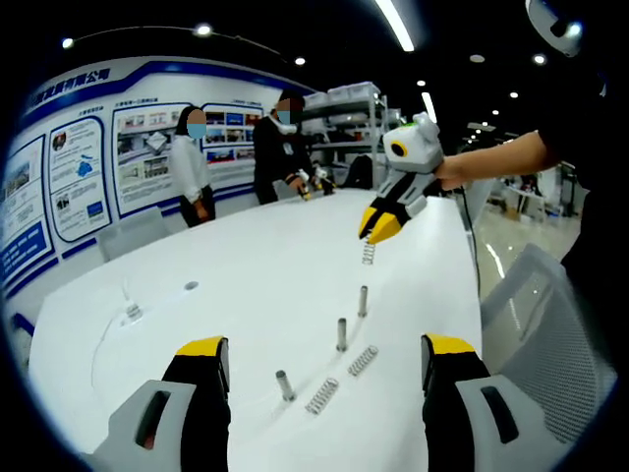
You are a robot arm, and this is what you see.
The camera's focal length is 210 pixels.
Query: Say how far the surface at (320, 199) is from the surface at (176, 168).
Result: Approximately 102.1 cm.
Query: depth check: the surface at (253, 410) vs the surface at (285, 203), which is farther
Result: Looks like the surface at (285, 203).
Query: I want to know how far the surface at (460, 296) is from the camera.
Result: The surface at (460, 296) sits about 35.2 cm away.
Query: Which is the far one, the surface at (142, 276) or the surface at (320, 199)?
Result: I think the surface at (320, 199).
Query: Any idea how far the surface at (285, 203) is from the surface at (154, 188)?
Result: Roughly 139.6 cm.
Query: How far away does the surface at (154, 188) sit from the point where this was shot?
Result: Around 148.6 cm.
